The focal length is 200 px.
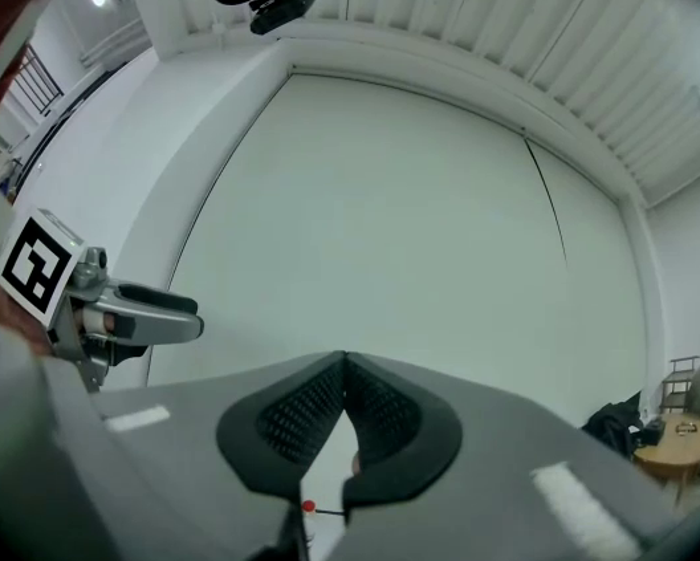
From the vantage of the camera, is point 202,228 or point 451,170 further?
point 451,170

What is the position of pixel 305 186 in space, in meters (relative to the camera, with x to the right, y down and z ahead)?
(-0.166, -0.348, 0.683)

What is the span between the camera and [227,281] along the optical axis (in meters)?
0.584

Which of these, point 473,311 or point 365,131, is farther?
point 365,131

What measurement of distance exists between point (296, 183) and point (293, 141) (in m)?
0.252

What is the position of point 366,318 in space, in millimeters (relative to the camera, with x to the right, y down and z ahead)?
(50, 116, 603)

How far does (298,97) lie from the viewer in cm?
81.6

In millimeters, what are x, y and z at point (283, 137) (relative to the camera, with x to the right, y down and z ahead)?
(-301, -633, 734)

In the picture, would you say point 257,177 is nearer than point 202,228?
No

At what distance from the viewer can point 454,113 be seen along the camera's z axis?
35.82 inches

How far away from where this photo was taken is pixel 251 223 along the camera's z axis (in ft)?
2.076

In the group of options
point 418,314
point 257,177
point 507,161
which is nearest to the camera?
point 418,314

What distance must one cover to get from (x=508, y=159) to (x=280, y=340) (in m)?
1.451

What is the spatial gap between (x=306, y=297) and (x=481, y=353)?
617 millimetres

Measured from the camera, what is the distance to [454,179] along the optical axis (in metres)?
0.766

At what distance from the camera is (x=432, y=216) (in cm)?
70.7

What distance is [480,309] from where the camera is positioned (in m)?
0.646

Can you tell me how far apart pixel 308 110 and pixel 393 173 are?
0.573 meters

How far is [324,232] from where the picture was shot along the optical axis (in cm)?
64.9

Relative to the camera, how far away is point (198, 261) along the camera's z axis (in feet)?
1.923

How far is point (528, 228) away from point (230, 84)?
1.533 meters

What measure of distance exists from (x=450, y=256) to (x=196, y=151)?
3.310 ft

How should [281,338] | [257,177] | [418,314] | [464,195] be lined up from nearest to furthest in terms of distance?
[281,338]
[418,314]
[257,177]
[464,195]
